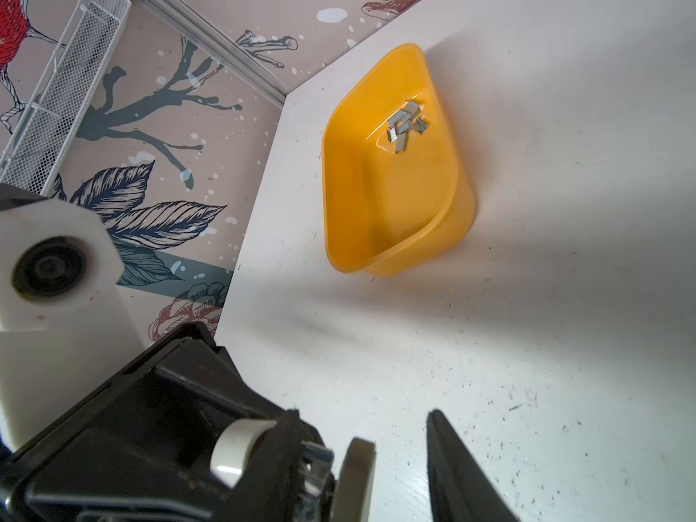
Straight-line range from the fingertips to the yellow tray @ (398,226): 273 mm.
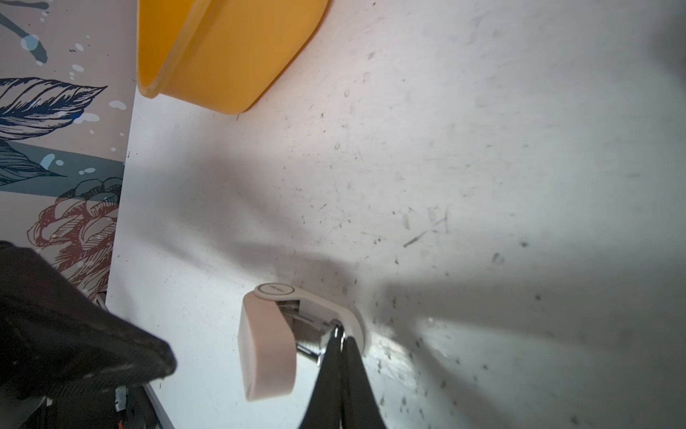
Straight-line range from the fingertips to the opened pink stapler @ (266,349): 28 mm.
